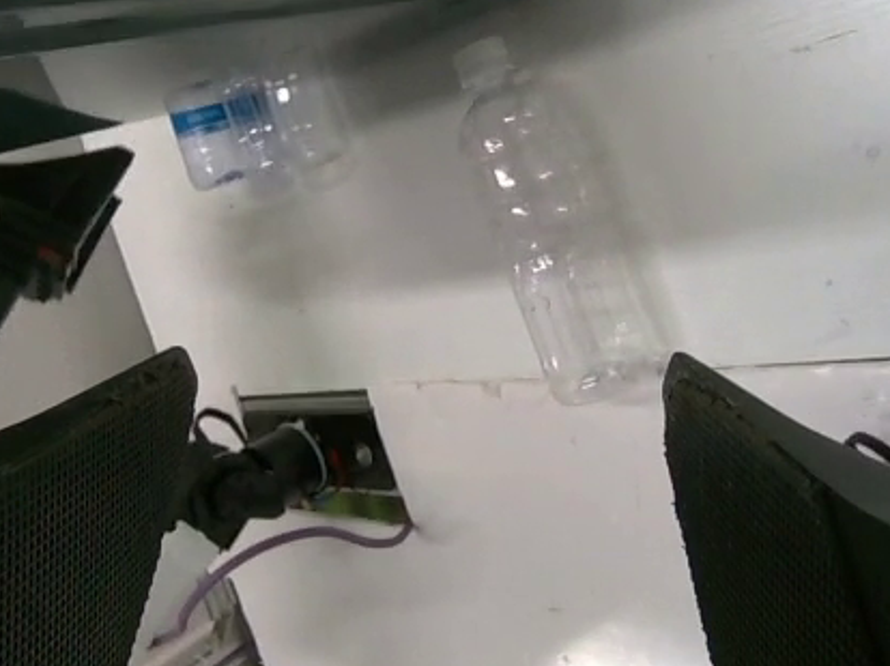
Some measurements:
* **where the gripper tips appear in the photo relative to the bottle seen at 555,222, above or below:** Below.
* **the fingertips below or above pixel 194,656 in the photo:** Above.
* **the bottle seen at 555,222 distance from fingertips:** 0.347 meters.
